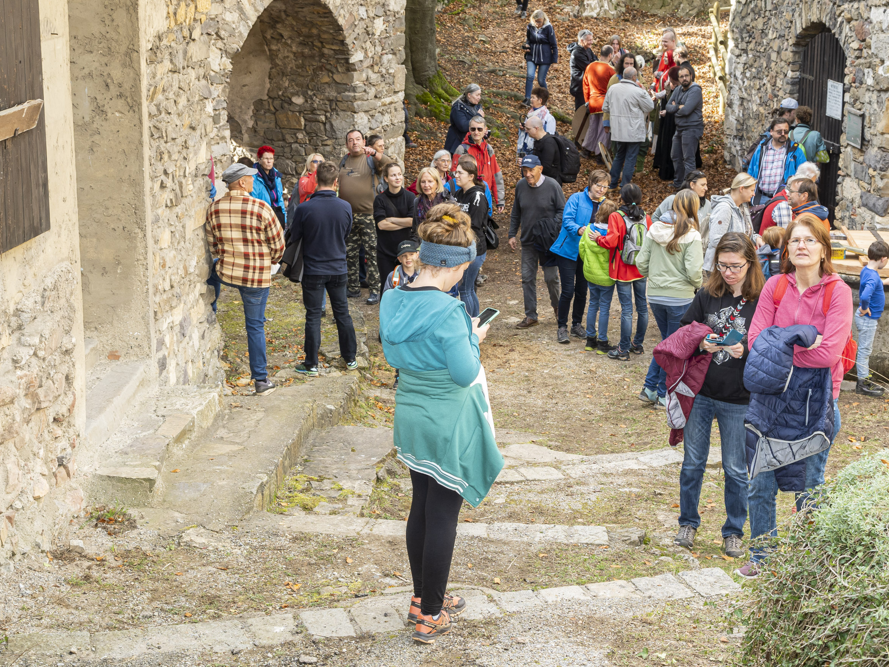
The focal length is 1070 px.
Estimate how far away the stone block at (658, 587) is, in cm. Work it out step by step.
Endpoints: (631, 580), (693, 595)
Real size ≈ 26.6 cm
Apparent size = √((693 − 631)² + (595 − 580)²) = 64 px
Distance = focal length × real size ÷ apparent size = 1070 × 26.6 ÷ 64 = 444.7 cm
